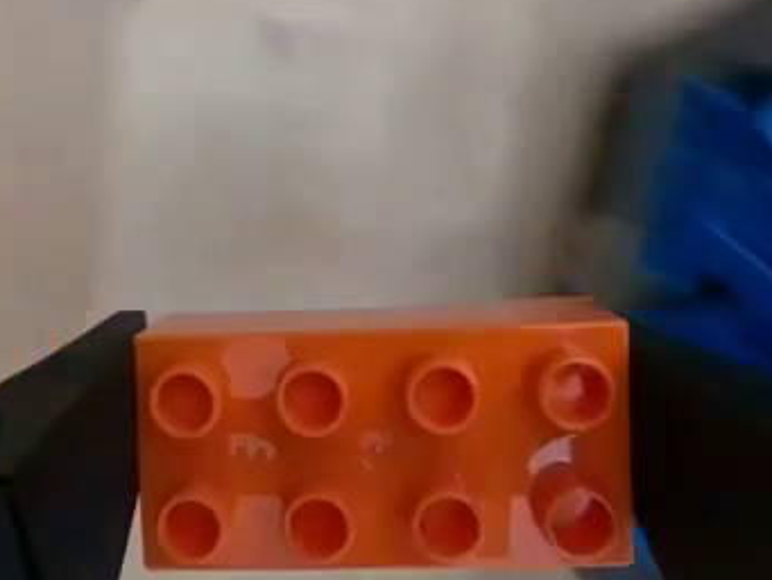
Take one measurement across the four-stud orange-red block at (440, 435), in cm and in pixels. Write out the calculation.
Physical size ≈ 6.1 cm
Edges: (138, 444), (627, 431)
Apparent size = sqrt((627 - 138)^2 + (444 - 431)^2) = 489 px
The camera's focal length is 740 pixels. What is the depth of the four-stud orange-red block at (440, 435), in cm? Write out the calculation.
Depth = focal length * physical size / apparent size = 740 * 6.1 / 489 = 9.2 cm
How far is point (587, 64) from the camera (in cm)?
26.4
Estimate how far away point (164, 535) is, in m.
0.09
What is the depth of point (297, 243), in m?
0.26
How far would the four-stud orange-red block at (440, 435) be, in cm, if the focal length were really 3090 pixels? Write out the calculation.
Depth = focal length * physical size / apparent size = 3090 * 6.1 / 489 = 38.5 cm
